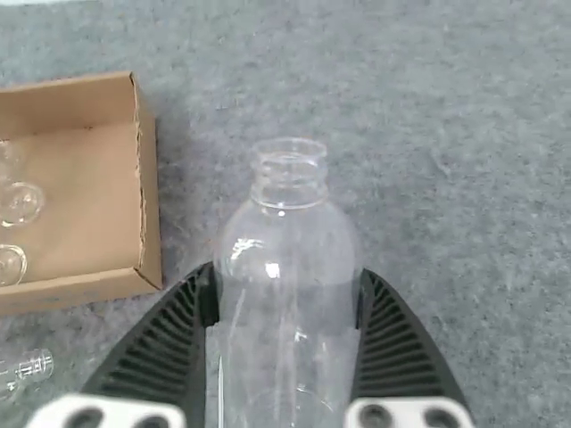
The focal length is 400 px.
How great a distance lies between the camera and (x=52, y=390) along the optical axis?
0.861 ft

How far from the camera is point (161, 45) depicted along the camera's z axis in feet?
1.227

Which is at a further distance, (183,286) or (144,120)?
(144,120)

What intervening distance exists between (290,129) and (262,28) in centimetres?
11.5

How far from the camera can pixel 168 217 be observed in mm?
306

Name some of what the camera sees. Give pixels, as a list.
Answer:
- uncapped bottle [285, 224]

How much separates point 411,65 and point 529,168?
127mm

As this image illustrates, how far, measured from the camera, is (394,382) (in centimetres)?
8.4

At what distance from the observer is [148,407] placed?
2.93 inches

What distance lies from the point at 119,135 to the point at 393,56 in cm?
24.3

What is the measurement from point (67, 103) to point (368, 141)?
9.26 inches

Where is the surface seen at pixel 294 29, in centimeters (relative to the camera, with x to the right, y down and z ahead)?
(1.2, -16.7, 37.3)

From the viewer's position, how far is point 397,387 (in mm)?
83

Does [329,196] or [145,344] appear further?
[329,196]

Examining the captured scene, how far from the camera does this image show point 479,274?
276mm

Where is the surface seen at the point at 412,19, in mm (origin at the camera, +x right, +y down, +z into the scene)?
(120, -177, 374)

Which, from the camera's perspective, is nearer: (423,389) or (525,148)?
(423,389)

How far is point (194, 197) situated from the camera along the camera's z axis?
0.311 meters
